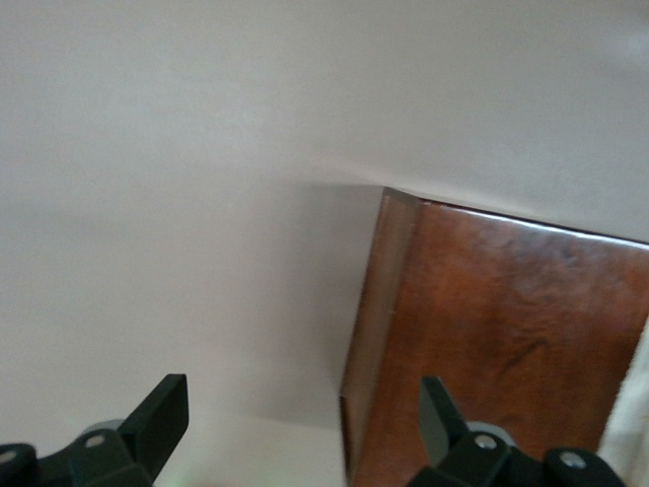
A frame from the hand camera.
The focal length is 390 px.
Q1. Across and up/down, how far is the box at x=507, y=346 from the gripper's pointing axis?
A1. Move 19.2 cm right and 5.8 cm down.

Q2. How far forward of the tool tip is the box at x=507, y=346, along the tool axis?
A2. Something like 22.7 cm.

